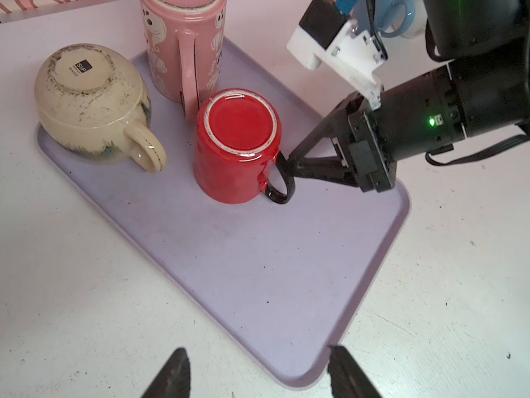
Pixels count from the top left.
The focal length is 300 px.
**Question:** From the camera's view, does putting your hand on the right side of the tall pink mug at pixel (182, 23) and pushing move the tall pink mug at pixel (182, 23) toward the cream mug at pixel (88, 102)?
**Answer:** Yes

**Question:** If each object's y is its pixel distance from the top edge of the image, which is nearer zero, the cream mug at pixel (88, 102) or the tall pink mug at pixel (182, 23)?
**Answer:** The tall pink mug

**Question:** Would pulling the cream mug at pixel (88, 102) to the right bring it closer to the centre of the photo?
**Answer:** Yes

